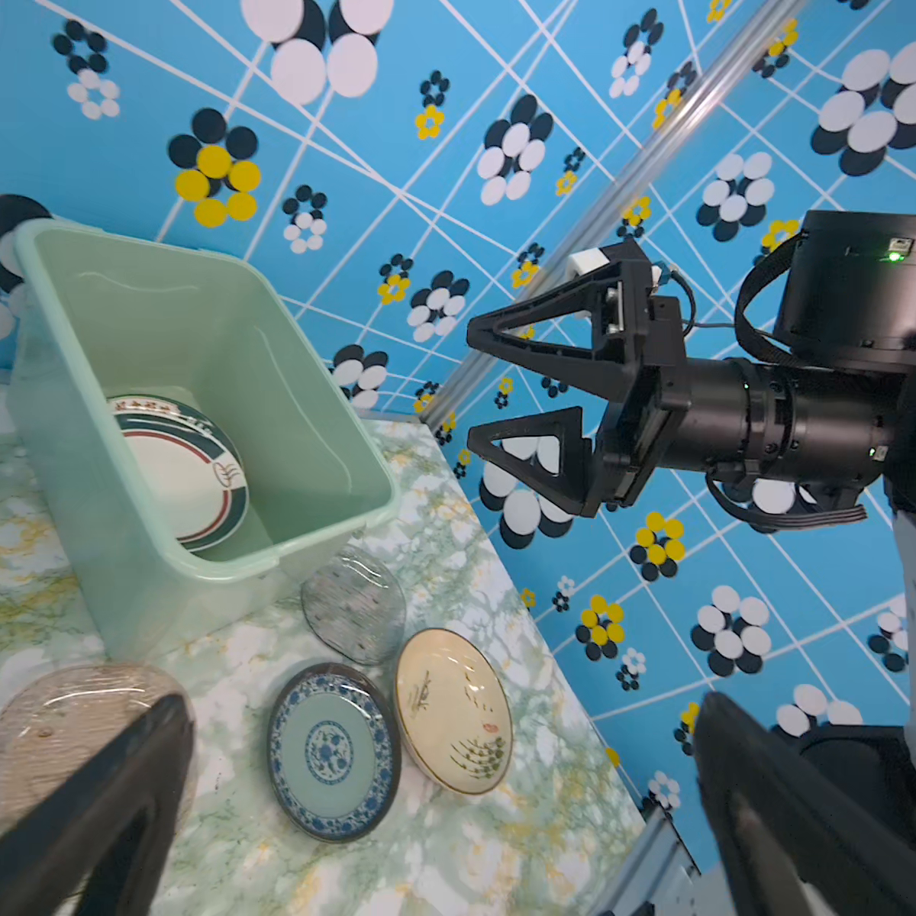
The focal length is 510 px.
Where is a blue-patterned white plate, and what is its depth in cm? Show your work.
Pixel: (333, 752)
Edges: (268, 771), (397, 734)
Apparent size = √((397 - 268)² + (771 - 734)²) = 134 px
Real size ≈ 14.2 cm
Distance = focal length · real size / apparent size = 510 · 14.2 / 134 = 54.0 cm
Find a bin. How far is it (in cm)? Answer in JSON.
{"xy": [140, 316], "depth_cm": 57.5}
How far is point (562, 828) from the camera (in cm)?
63.6
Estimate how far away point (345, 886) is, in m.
0.452
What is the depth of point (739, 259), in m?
0.751
